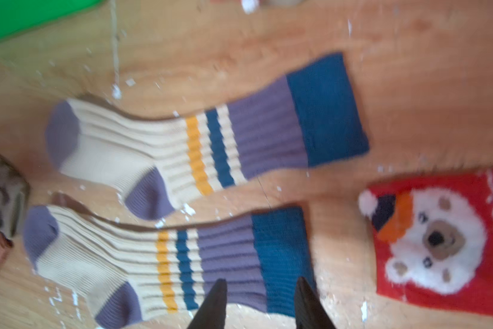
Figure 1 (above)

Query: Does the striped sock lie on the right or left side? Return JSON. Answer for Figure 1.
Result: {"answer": "left"}
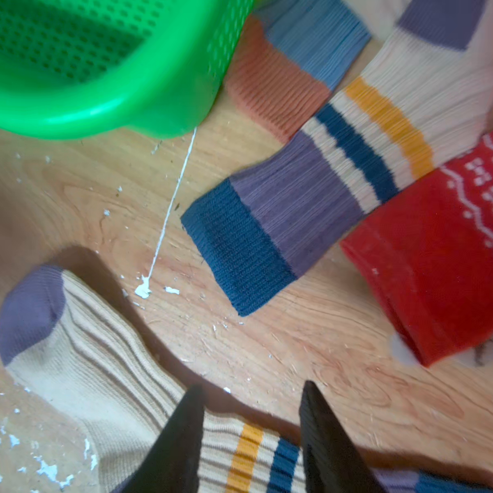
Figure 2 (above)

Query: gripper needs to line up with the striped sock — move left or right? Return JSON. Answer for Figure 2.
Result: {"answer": "right"}
